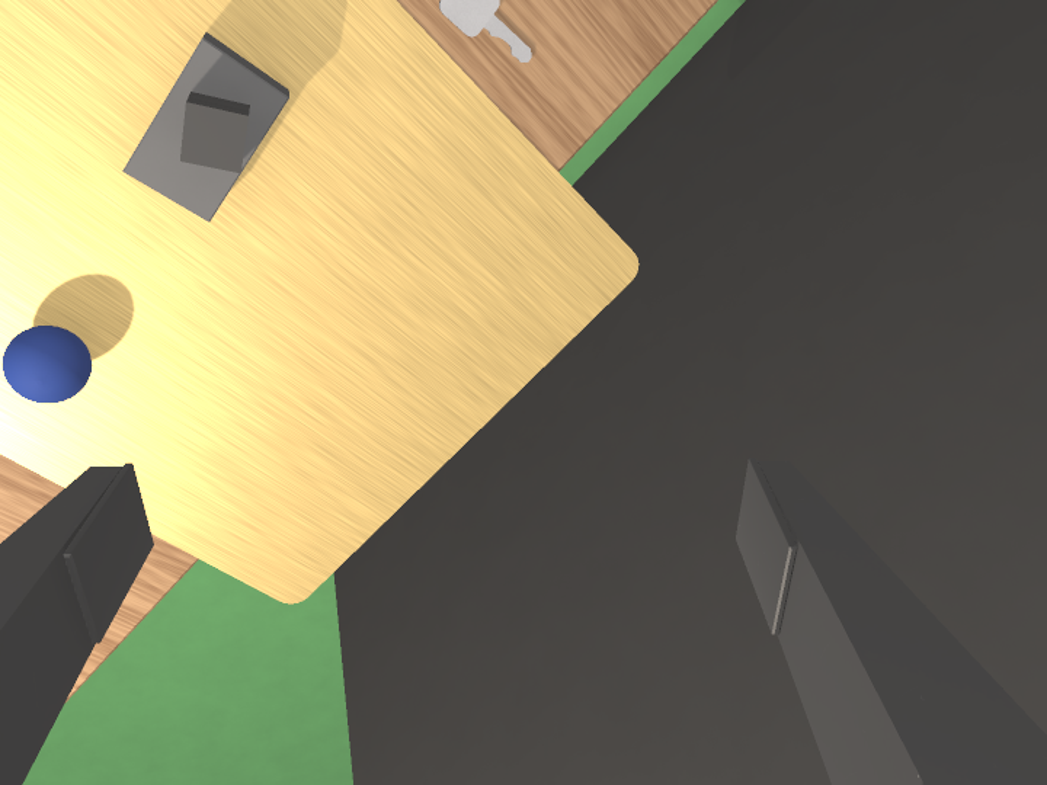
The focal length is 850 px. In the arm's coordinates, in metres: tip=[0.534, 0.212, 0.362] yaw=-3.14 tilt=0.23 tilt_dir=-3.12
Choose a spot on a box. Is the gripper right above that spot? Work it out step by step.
Box: at (165, 134)
Where the gripper would land: (332, 118)
Gap right in the image ≈ -0.077 m
Gap up in the image ≈ 0.000 m
Image right, in the arm's axes = (cos(yaw), sin(yaw)) = (cos(-3.14), sin(-3.14)) = (-1.000, -0.002)
Image up, in the arm's axes = (-sin(yaw), cos(yaw)) = (0.002, -1.000)
Move = gap right × image right + gap up × image up = -0.077 × (-1.000, -0.002) + 0.000 × (0.002, -1.000) = (0.077, 0.000) m
Target = tip + move = (0.534, 0.212) + (0.077, 0.000) = (0.611, 0.212) m
Length of the move = √(0.077² + 0.000²) = 0.077 m
Lined up (within 0.02 m)? 0.077 ≥ 0.02, so no
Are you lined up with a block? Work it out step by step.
Block: at (214, 133)
Where the gripper would land: (332, 118)
Gap right in the image ≈ -0.053 m
Gap up in the image ≈ 0.005 m
Image right, in the arm's axes = (cos(yaw), sin(yaw)) = (cos(-3.14), sin(-3.14)) = (-1.000, -0.002)
Image up, in the arm's axes = (-sin(yaw), cos(yaw)) = (0.002, -1.000)
Move = gap right × image right + gap up × image up = -0.053 × (-1.000, -0.002) + 0.005 × (0.002, -1.000) = (0.053, -0.005) m
Target = tip + move = (0.534, 0.212) + (0.053, -0.005) = (0.587, 0.207) m
Length of the move = √(0.053² + (-0.005)²) = 0.053 m
Lined up (within 0.02 m)? 0.053 ≥ 0.02, so no
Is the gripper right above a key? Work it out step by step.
Key: at (482, 18)
Where the gripper would land: (332, 118)
Gap right in the image ≈ 0.078 m
Gap up in the image ≈ 0.046 m
Image right, in the arm's axes = (cos(yaw), sin(yaw)) = (cos(-3.14), sin(-3.14)) = (-1.000, -0.002)
Image up, in the arm's axes = (-sin(yaw), cos(yaw)) = (0.002, -1.000)
Move = gap right × image right + gap up × image up = 0.078 × (-1.000, -0.002) + 0.046 × (0.002, -1.000) = (-0.078, -0.046) m
Target = tip + move = (0.534, 0.212) + (-0.078, -0.046) = (0.456, 0.166) m
Length of the move = √((-0.078)² + (-0.046)²) = 0.091 m
Lined up (within 0.02 m)? 0.091 ≥ 0.02, so no
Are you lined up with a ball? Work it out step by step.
Ball: at (47, 364)
Where the gripper would land: (332, 118)
Gap right in the image ≈ -0.148 m
Gap up in the image ≈ -0.104 m
Image right, in the arm's axes = (cos(yaw), sin(yaw)) = (cos(-3.14), sin(-3.14)) = (-1.000, -0.002)
Image up, in the arm's axes = (-sin(yaw), cos(yaw)) = (0.002, -1.000)
Move = gap right × image right + gap up × image up = -0.148 × (-1.000, -0.002) + (-0.104) × (0.002, -1.000) = (0.148, 0.104) m
Target = tip + move = (0.534, 0.212) + (0.148, 0.104) = (0.682, 0.316) m
Length of the move = √(0.148² + 0.104²) = 0.181 m
Lined up (within 0.02 m)? 0.181 ≥ 0.02, so no
